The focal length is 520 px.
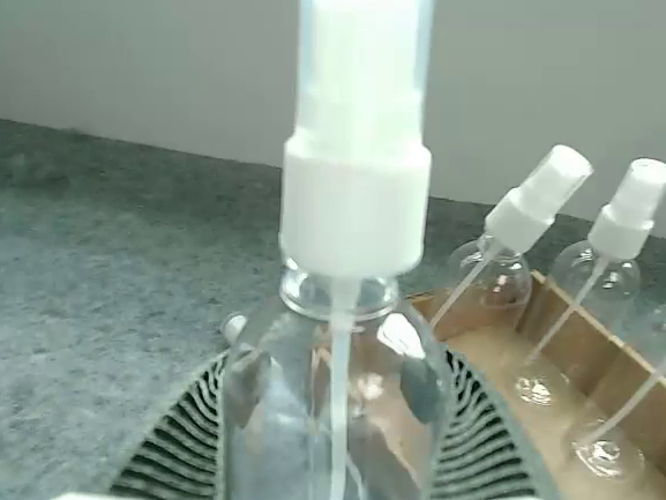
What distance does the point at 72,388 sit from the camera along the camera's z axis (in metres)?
0.27

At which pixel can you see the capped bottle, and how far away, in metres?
(350, 355), 0.077 metres

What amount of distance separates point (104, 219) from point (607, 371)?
1.133ft

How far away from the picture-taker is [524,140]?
43.7 cm

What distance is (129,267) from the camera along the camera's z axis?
0.35 meters

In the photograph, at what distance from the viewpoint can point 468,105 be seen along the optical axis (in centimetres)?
42.9

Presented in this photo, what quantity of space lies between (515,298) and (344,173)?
0.19m

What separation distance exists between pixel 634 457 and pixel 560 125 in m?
0.27

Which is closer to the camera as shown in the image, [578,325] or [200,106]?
[578,325]

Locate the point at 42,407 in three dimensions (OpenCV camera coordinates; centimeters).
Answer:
(-13.9, 7.5, 25.6)

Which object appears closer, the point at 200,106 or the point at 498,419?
the point at 498,419

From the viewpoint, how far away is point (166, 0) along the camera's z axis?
423 millimetres

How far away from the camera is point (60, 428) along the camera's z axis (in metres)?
0.25

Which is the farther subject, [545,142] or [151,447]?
[545,142]

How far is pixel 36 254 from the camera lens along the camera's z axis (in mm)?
346

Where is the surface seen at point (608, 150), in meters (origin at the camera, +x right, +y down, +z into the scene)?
(0.231, -0.083, 0.430)

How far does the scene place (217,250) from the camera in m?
0.38

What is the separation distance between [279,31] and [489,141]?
19.6cm
